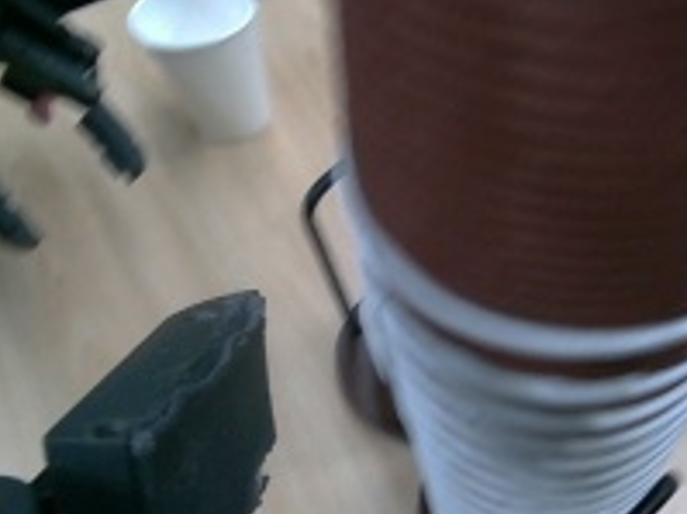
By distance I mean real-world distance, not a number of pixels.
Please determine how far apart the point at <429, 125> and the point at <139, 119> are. roughly 0.509 meters
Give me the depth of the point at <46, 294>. roughly 0.501 meters
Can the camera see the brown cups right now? yes
